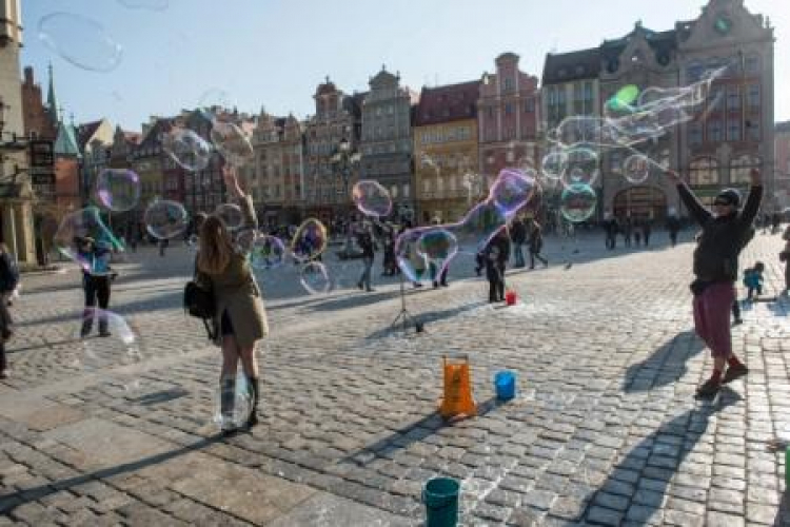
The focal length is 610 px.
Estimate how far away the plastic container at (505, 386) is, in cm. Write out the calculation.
Edge pixels: (505, 369), (505, 402)
Real size ≈ 30.1 cm
Size in the image = 402 - 369 = 33 px
Distance = focal length * real size / size in the image = 610 * 30.1 / 33 = 556.4 cm
